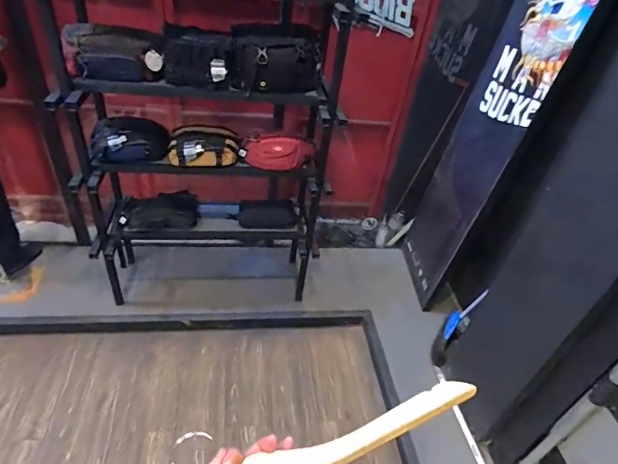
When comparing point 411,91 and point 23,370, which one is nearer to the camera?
point 23,370

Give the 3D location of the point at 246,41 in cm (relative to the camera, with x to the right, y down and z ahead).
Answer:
(-19.4, -58.6, 124.0)

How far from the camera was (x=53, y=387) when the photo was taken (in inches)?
61.98

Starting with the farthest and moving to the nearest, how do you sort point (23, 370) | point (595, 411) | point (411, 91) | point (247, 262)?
1. point (247, 262)
2. point (411, 91)
3. point (23, 370)
4. point (595, 411)

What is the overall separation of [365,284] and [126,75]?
136.6 cm

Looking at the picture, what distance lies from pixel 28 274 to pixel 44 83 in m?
0.837

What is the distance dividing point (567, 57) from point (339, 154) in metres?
1.300

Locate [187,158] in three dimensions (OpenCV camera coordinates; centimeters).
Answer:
(-43.3, -26.3, 143.4)

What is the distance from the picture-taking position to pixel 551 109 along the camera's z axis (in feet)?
4.564

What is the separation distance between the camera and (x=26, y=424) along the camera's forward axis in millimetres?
1452

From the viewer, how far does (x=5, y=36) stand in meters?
1.327

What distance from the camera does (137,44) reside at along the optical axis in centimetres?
123.0

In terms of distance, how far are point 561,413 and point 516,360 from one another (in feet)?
0.631

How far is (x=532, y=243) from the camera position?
122.7 centimetres

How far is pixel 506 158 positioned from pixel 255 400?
54.00 inches

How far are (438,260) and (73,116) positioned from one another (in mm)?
1583

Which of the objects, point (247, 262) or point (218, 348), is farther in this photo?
point (247, 262)

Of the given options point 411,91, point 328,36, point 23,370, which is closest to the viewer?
point 328,36

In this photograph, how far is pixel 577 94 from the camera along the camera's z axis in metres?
1.399

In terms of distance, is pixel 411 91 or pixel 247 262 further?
pixel 247 262

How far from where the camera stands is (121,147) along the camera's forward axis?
4.527ft

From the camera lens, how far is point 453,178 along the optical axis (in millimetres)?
1839

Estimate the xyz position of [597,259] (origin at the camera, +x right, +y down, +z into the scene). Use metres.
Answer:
(0.741, 0.069, 1.032)
